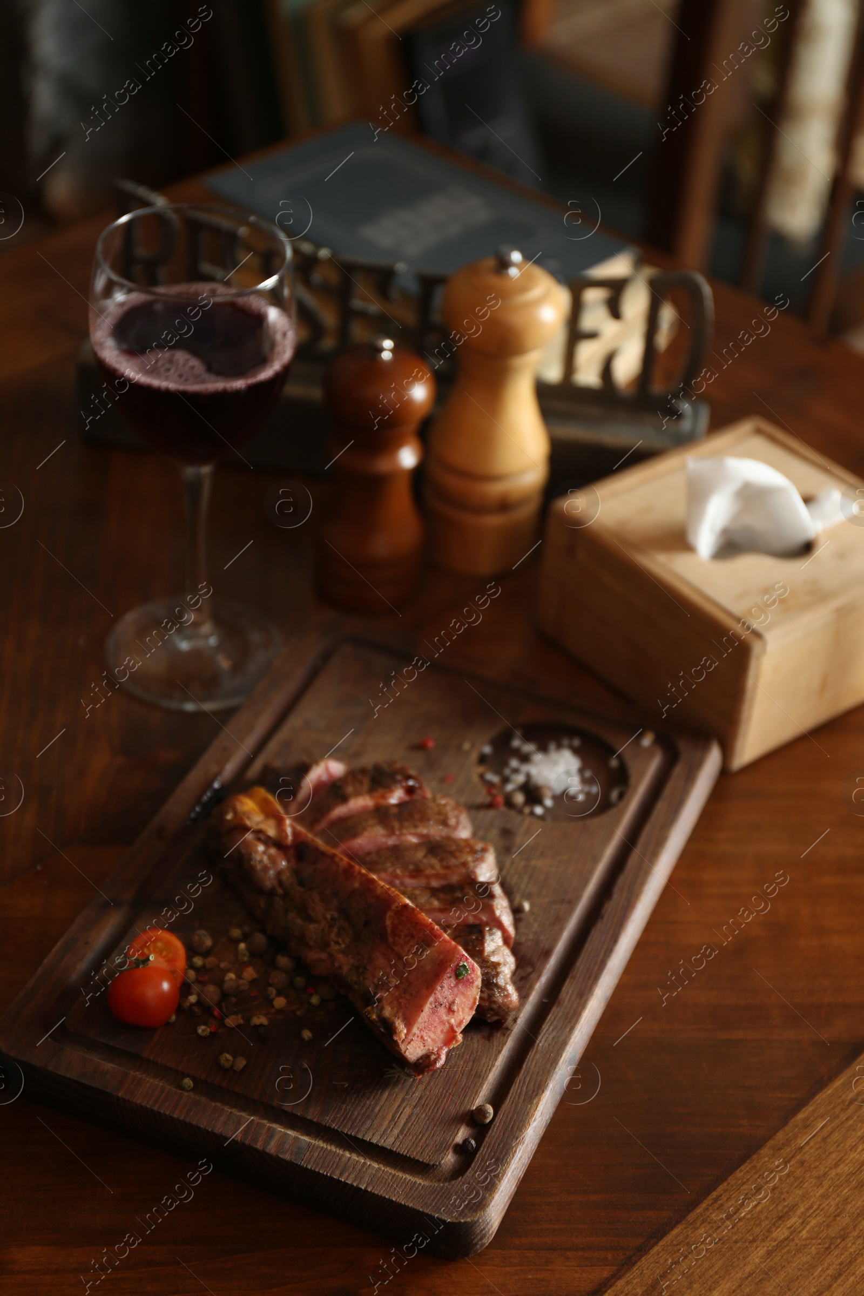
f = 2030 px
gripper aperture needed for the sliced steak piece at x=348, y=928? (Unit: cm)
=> Approximately 4.1 cm.
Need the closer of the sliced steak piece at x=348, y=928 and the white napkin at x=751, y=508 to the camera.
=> The sliced steak piece.
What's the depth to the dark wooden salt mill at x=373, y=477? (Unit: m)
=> Approximately 0.857 m.
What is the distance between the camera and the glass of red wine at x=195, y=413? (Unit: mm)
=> Approximately 784 mm.
